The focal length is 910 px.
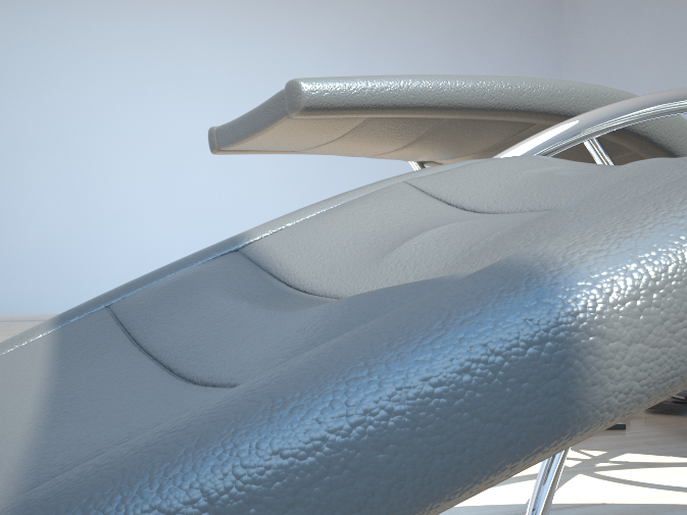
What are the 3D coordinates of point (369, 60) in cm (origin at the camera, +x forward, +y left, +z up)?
(645, -18, 138)

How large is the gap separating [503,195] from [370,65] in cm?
585

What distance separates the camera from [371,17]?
21.2 feet

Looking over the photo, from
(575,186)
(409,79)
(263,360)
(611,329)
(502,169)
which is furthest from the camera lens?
(409,79)

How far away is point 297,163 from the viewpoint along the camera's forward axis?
247 inches

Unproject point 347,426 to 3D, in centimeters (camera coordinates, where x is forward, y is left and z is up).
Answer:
(26, 0, -5)

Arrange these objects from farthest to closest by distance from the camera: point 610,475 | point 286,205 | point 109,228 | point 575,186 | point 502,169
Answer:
1. point 286,205
2. point 109,228
3. point 610,475
4. point 502,169
5. point 575,186

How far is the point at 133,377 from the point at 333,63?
19.7 feet

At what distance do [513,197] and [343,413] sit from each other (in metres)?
0.50

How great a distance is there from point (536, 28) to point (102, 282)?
3.71 m

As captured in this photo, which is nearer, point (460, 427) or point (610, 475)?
point (460, 427)

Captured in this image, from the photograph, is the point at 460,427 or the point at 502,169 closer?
the point at 460,427

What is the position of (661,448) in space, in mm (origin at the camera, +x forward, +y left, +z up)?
(2020, -728, -436)

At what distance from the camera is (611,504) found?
157 cm

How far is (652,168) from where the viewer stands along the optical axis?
618mm

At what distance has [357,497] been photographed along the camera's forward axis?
26cm

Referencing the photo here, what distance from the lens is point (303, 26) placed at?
6.28 metres

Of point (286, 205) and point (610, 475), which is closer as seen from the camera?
point (610, 475)

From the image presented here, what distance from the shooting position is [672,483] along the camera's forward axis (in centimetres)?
170

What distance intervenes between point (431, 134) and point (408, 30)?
5.26 meters

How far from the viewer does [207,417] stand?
28 centimetres

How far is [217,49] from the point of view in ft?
19.9

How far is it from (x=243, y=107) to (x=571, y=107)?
4917 mm
